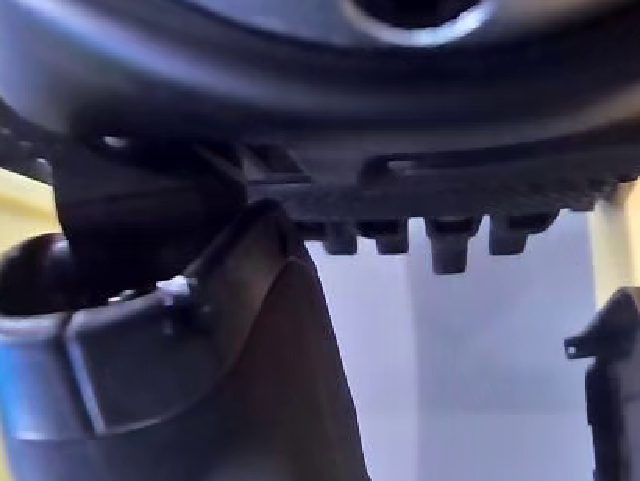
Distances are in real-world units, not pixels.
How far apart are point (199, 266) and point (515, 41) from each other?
4.2 cm

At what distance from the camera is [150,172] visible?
64mm

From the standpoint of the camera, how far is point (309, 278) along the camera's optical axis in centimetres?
7.9

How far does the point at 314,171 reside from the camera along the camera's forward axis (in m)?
0.066

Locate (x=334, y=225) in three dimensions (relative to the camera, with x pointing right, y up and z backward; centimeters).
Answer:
(0.3, 0.3, -9.8)

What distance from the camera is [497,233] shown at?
3.78 inches

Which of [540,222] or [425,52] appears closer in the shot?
[425,52]

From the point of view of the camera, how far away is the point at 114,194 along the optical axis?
0.212 feet

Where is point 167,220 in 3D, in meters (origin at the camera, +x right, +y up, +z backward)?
(-0.019, 0.002, -0.064)

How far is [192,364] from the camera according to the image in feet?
0.177

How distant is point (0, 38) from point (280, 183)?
3.5cm

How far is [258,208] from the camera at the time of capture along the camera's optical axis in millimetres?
71

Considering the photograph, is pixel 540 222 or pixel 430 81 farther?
pixel 540 222

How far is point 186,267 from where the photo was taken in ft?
0.207

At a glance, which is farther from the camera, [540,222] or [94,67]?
[540,222]

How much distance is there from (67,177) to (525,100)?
5.7 centimetres

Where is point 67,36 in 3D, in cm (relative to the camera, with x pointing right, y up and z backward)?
(-2.6, 2.1, -5.5)

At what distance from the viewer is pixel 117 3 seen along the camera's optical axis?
0.174 feet

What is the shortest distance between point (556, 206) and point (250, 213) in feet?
0.167

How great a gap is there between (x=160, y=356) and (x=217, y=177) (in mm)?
25

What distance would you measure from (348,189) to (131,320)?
37 mm
